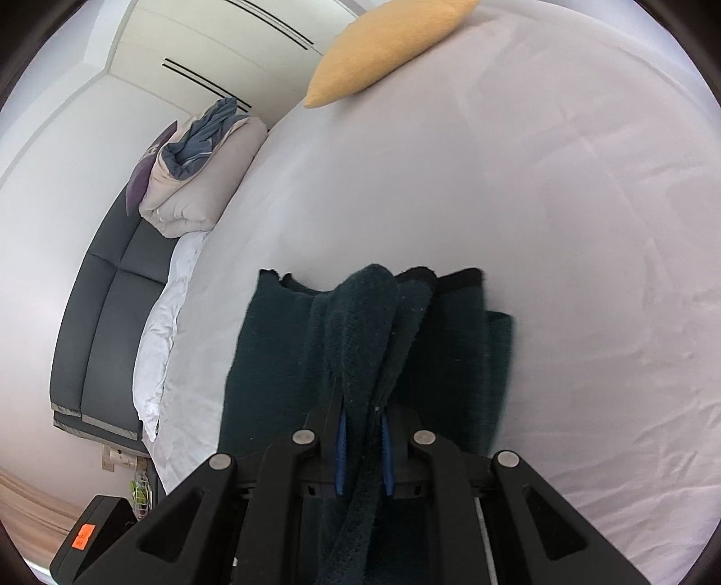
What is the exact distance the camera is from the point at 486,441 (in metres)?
0.120

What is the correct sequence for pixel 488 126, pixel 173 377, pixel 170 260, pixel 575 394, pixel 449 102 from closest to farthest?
pixel 575 394
pixel 488 126
pixel 449 102
pixel 173 377
pixel 170 260

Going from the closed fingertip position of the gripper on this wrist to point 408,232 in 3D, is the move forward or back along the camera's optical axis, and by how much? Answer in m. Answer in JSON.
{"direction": "forward", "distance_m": 0.105}

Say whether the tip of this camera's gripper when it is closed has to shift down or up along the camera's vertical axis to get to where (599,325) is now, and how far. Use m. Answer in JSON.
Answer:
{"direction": "up", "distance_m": 0.028}

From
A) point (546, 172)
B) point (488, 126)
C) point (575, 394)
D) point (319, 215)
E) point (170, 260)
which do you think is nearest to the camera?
point (575, 394)

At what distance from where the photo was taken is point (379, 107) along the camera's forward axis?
386mm

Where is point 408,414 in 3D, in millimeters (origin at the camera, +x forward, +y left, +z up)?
(92, -17, -38)

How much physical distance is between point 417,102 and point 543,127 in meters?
0.215

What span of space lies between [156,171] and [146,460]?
1503mm

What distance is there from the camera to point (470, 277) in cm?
15.2

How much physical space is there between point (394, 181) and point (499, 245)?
0.508 ft

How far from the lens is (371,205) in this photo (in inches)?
11.36

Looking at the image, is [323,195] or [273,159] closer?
[323,195]

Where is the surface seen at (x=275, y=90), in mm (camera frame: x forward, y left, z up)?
(1618, 683, 1746)

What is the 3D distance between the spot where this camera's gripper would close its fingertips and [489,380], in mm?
66

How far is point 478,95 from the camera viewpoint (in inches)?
8.87

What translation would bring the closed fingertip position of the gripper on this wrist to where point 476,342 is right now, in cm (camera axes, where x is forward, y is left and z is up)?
(1.0, -6.1, 1.9)

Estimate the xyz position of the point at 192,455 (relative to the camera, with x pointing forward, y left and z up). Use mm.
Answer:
(458, 367, -320)

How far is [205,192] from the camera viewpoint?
100.2 cm

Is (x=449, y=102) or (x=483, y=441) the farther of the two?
(x=449, y=102)

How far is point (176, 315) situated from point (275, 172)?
31.79 inches

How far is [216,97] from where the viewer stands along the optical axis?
5.193 ft

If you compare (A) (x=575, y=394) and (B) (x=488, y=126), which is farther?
(B) (x=488, y=126)

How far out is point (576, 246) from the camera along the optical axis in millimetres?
126

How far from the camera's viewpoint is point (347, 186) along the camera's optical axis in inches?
13.61

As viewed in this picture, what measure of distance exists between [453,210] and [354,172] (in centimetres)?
19.7

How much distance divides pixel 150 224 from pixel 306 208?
155.4cm
